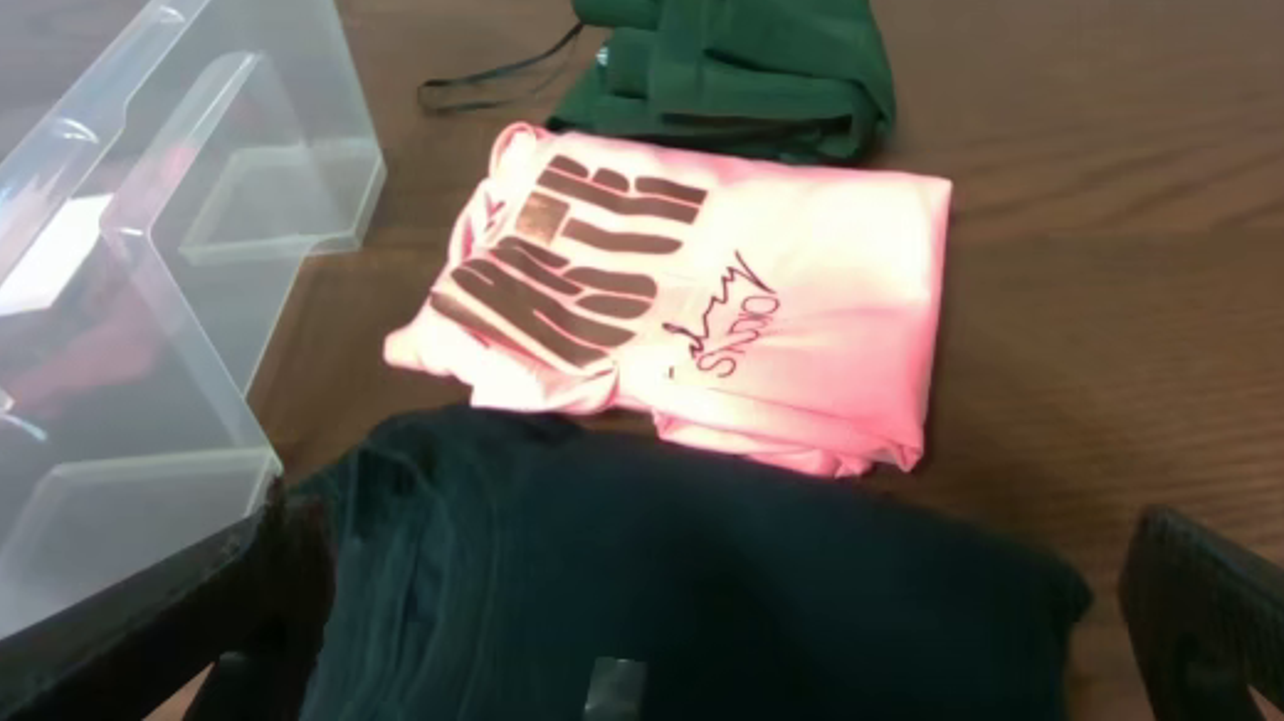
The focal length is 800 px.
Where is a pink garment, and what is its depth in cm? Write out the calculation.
Pixel: (697, 287)
Opposite edges: (445, 270), (935, 334)
Apparent span = sqrt((935 - 445)^2 + (334 - 270)^2) = 494 px
Real span: about 16.3 cm
Depth = focal length * real span / apparent span = 800 * 16.3 / 494 = 26.4 cm
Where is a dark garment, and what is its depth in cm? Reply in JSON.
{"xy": [746, 75], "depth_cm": 30.6}
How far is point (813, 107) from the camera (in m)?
0.303
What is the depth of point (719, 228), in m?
0.281
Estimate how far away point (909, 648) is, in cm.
19.2
